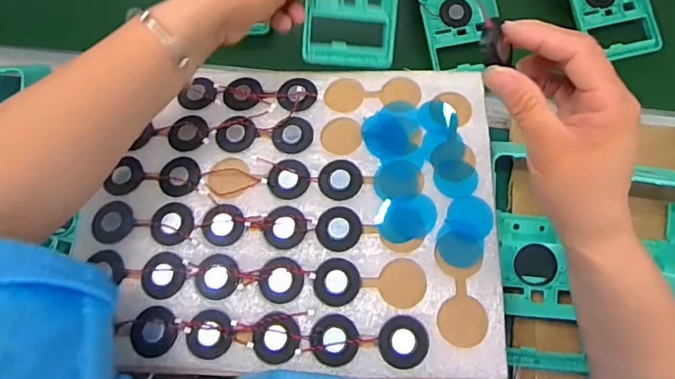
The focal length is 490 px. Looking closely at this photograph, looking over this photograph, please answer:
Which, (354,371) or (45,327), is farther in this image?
(354,371)

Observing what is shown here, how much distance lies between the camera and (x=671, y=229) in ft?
1.40

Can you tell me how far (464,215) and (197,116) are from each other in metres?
0.24

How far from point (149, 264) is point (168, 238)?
0.077ft

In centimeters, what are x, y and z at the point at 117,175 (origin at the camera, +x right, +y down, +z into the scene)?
(-18.1, -1.3, 41.0)

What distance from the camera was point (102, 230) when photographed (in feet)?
1.30

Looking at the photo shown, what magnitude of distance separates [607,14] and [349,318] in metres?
0.43

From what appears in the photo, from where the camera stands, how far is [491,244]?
36.5 cm

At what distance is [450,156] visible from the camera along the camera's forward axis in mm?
389

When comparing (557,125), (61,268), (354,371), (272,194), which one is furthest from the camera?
(272,194)

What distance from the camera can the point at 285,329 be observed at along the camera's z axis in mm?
358

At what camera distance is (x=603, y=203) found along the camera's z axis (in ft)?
0.85

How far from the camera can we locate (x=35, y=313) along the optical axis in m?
0.28

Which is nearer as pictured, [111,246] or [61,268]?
[61,268]

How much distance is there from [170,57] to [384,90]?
177 mm

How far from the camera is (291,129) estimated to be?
0.41m

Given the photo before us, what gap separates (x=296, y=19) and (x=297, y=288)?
213 millimetres

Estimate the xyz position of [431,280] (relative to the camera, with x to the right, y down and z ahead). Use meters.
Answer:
(0.069, 0.065, 0.360)

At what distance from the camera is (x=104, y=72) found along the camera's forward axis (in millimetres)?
323

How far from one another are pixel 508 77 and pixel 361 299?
18.7cm

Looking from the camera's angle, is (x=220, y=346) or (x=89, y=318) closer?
(x=89, y=318)

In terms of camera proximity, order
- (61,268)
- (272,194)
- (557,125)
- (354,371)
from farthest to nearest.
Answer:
1. (272,194)
2. (354,371)
3. (61,268)
4. (557,125)

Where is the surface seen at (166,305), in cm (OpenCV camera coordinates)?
(-12.5, 8.4, 37.2)
